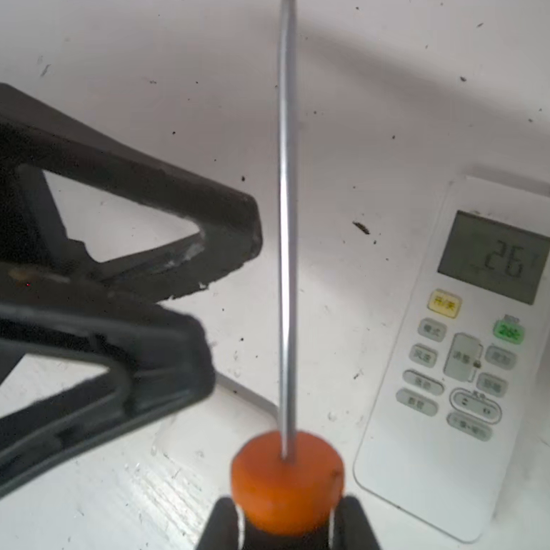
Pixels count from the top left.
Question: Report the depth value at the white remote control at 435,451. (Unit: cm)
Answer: 18.9 centimetres.

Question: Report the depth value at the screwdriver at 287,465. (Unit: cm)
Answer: 8.2 centimetres.

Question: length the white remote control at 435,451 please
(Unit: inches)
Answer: 5.1 inches.

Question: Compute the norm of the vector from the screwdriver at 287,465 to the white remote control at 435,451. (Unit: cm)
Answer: 12.8 centimetres.

